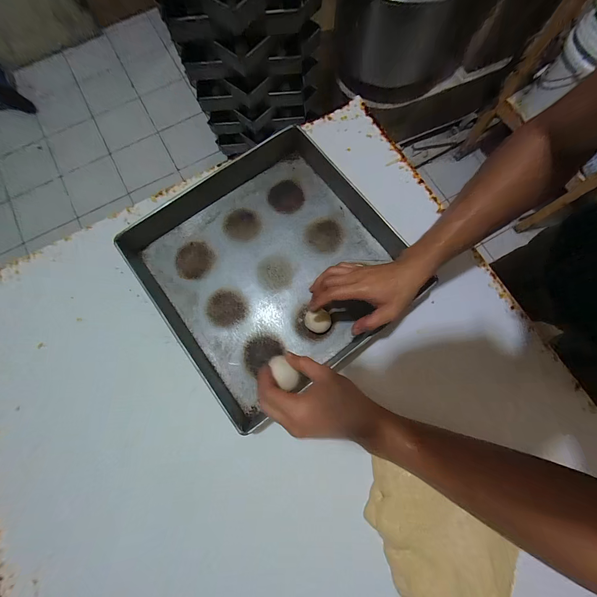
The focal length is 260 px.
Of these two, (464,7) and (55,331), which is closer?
(55,331)

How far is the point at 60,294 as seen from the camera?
520 millimetres

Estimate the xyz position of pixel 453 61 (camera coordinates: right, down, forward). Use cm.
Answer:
(60.9, -93.0, 103.8)

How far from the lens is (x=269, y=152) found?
1.725 feet

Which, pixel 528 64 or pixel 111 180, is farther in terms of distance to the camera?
pixel 111 180

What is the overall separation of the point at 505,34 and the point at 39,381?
1.786 metres

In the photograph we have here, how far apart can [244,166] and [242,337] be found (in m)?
0.338

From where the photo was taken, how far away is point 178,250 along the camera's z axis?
52.6 centimetres

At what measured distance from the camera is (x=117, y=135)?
1792 mm

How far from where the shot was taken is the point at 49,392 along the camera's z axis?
48.9cm

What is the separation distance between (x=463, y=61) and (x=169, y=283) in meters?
1.394

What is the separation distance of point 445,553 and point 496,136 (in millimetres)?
1734

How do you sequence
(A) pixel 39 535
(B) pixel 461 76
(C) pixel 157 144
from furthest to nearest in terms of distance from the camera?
(C) pixel 157 144 > (B) pixel 461 76 > (A) pixel 39 535

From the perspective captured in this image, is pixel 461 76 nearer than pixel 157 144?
Yes

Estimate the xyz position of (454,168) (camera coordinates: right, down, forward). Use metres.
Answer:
(0.864, -0.715, 1.462)

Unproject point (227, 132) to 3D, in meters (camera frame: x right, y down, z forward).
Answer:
(-0.319, -0.748, 1.192)

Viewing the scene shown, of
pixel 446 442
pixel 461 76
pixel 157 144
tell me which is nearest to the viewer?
pixel 446 442

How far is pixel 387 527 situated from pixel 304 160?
667mm

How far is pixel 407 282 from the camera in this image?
37.0 cm

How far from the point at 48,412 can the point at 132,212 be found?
0.411m

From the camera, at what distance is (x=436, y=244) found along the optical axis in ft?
1.201

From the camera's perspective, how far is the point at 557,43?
3.005 ft

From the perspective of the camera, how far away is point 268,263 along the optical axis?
526 mm
